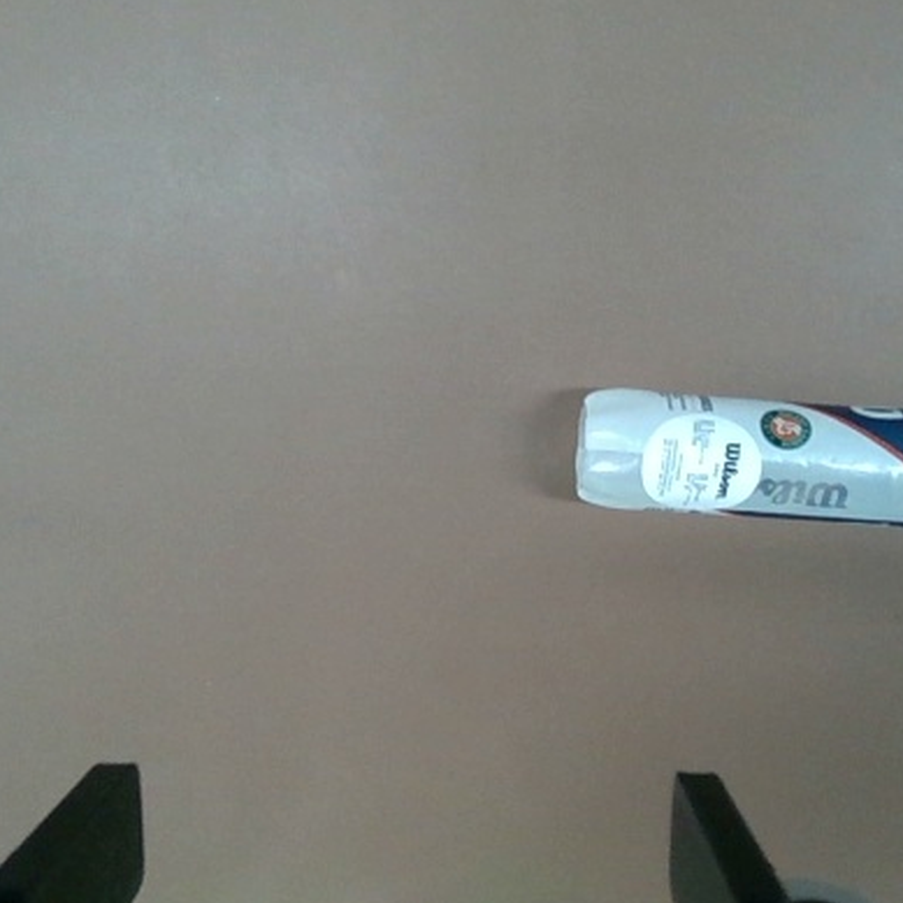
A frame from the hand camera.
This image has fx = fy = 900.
the can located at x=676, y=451 horizontal side vs hand ... right
TCP to the can along tool axis ... 37.3 centimeters
the can up/down from approach axis (gripper frame) ... 4.9 centimeters up
